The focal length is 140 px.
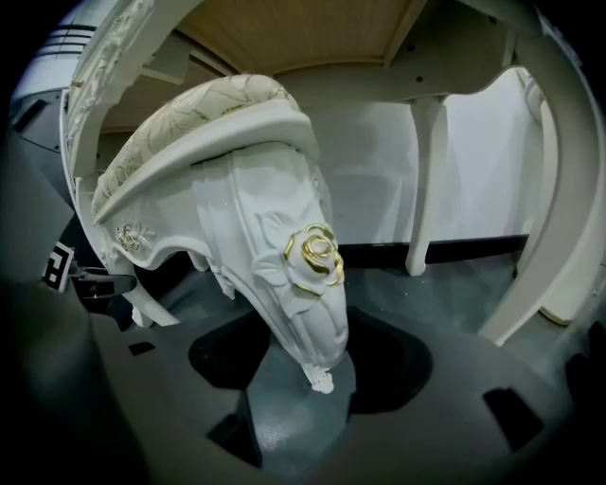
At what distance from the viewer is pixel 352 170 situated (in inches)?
15.45

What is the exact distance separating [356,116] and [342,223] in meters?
0.332

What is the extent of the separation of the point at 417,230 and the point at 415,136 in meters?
0.281

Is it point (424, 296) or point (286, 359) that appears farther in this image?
point (424, 296)

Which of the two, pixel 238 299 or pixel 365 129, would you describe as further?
pixel 238 299

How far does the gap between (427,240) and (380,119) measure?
373 millimetres

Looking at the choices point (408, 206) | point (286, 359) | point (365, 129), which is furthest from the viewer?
point (408, 206)

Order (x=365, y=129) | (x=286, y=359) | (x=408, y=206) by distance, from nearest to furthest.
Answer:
(x=286, y=359) < (x=365, y=129) < (x=408, y=206)

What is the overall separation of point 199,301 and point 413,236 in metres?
0.779

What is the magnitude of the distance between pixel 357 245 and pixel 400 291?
0.695 feet

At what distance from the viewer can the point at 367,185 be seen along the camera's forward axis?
15.89 inches

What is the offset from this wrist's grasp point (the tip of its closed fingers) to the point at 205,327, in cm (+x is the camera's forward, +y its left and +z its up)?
(25.0, 31.0, -22.6)

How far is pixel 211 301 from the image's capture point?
17.70 inches

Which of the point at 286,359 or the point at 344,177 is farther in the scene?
the point at 344,177

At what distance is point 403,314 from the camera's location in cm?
32.8

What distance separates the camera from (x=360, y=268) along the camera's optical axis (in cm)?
51.9

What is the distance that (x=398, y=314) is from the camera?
336mm

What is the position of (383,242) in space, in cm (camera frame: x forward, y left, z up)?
(47.7, -28.1, -1.2)

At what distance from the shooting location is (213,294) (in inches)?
18.99

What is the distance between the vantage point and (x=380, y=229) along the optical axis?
460 mm

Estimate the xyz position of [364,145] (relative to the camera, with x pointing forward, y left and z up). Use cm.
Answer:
(35.2, -16.8, 27.1)

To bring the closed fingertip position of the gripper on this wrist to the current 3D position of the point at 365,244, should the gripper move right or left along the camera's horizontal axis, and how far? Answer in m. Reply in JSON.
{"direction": "right", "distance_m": 0.223}

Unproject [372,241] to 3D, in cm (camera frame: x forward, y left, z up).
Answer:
(48.3, -23.9, -0.6)

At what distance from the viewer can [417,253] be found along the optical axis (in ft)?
1.230

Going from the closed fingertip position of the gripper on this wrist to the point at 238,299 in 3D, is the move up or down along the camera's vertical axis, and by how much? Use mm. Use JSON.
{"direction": "down", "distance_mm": 157}

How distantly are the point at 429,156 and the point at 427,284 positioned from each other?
0.397 m

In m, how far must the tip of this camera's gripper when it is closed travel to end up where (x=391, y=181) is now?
0.450
